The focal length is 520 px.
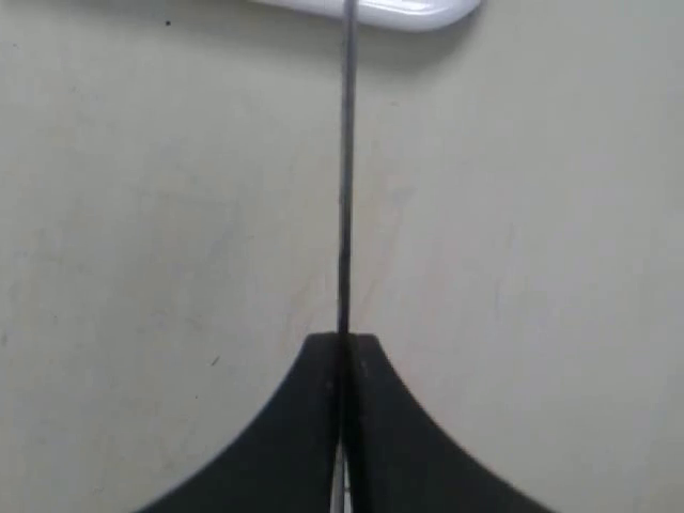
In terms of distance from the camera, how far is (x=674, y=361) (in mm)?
226

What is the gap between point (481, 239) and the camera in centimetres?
21.6

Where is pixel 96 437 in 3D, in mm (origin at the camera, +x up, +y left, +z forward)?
(-84, 100, 218)

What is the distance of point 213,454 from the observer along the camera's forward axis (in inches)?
8.73

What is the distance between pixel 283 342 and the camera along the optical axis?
217 millimetres

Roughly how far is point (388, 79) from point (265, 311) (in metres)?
0.10

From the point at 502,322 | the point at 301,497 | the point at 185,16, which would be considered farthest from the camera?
the point at 502,322

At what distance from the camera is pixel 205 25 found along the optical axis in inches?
7.92

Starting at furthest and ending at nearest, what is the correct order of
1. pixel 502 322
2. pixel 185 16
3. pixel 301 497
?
1. pixel 502 322
2. pixel 185 16
3. pixel 301 497

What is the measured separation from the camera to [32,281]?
0.21 m

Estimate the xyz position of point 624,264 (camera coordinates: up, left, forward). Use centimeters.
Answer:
(-1.3, -11.8, 22.0)

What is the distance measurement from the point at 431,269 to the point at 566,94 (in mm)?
88

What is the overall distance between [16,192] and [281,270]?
0.11 meters

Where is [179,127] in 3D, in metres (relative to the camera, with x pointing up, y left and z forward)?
(0.041, 0.062, 0.205)

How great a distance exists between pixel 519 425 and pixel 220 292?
0.455ft

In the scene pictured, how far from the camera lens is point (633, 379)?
0.23m

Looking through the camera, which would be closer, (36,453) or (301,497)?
(301,497)

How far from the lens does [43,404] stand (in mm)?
216

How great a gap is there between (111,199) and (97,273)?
0.03m

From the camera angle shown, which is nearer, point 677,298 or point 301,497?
point 301,497

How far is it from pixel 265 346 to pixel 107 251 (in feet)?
0.24

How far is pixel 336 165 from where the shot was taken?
0.21 m
